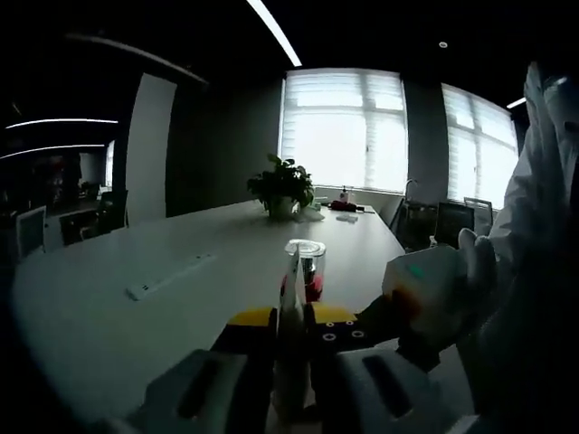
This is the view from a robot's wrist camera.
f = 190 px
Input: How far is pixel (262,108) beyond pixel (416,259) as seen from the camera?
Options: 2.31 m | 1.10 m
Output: 2.31 m
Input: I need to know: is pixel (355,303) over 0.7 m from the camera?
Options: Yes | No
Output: No
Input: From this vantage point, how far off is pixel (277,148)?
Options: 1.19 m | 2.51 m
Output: 2.51 m
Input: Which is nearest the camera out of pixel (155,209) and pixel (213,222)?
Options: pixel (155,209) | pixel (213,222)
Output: pixel (213,222)
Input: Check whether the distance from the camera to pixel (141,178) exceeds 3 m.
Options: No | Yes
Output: No
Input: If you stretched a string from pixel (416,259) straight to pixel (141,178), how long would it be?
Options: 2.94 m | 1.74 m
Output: 2.94 m
